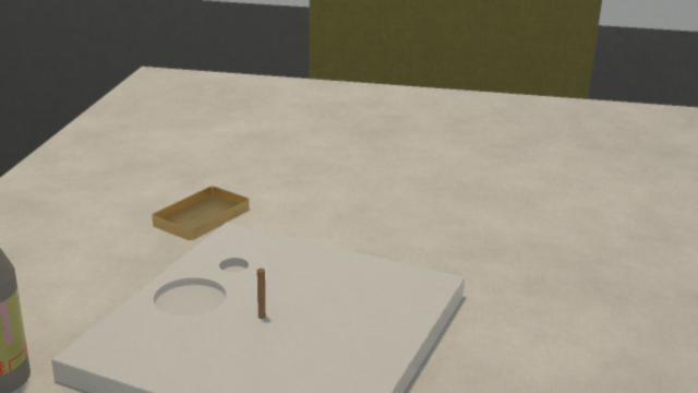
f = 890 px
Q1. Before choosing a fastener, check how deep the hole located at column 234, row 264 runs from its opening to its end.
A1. 0.7cm

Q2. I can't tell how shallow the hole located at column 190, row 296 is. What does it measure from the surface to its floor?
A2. 0.6cm

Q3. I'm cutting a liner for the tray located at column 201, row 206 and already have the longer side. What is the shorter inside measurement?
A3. 4.3cm

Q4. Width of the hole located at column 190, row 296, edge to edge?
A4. 5.0cm

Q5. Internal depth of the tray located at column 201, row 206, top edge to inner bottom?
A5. 0.8cm

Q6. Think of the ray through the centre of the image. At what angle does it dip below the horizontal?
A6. 25°

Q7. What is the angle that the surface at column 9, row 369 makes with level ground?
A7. 89°

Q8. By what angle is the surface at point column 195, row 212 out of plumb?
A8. 90°

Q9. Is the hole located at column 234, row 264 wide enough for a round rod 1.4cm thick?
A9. Yes

